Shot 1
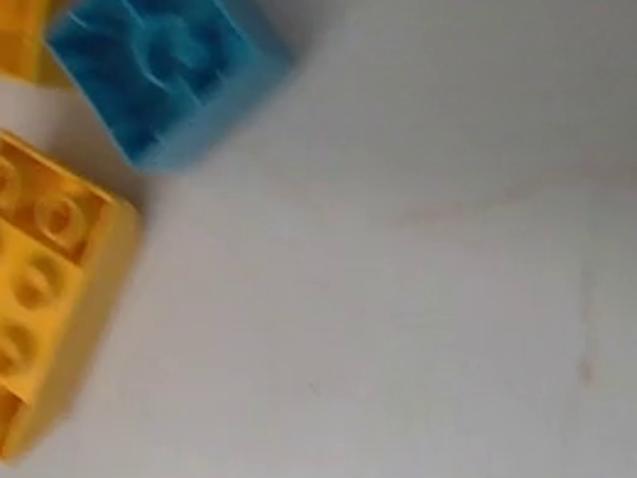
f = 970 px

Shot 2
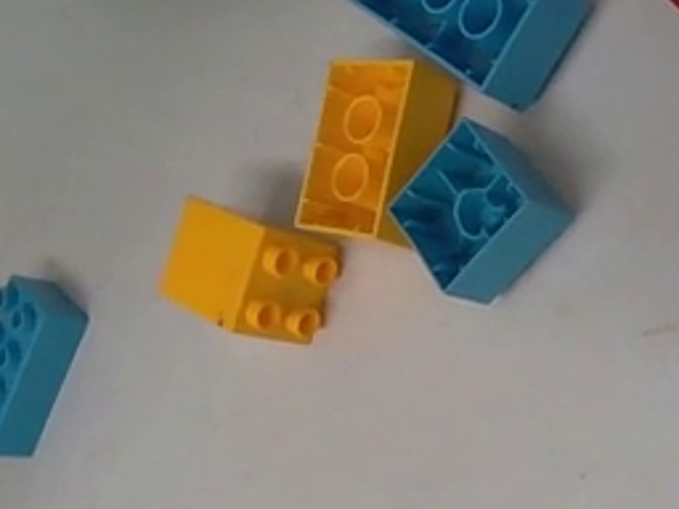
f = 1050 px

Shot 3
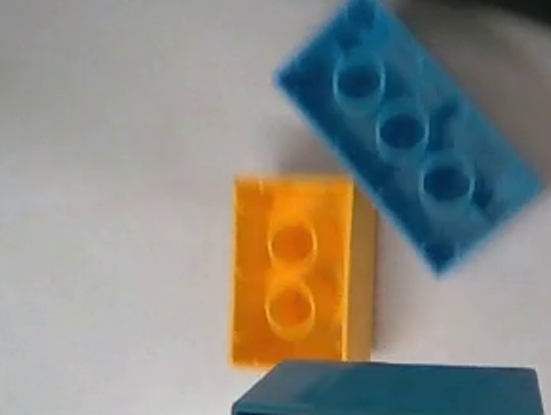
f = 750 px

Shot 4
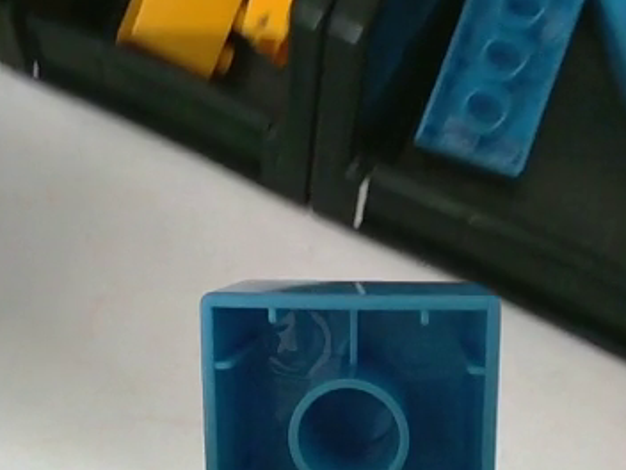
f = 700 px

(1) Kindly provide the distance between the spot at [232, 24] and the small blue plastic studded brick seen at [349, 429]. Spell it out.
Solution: Seven inches
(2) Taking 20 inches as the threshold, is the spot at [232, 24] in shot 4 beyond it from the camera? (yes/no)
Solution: No
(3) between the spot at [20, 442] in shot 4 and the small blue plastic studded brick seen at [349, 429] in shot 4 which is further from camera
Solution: The spot at [20, 442] in shot 4
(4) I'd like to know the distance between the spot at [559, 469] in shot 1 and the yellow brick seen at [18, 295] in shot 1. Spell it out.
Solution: Four inches
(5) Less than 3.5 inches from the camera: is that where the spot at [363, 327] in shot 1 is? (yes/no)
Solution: No
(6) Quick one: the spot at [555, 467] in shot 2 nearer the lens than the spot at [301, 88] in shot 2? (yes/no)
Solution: Yes
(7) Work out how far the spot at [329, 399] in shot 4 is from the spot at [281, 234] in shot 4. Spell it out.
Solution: Six inches
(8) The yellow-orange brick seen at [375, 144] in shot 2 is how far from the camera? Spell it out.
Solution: Eleven inches
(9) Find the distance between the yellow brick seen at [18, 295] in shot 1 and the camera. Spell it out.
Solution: Seven inches
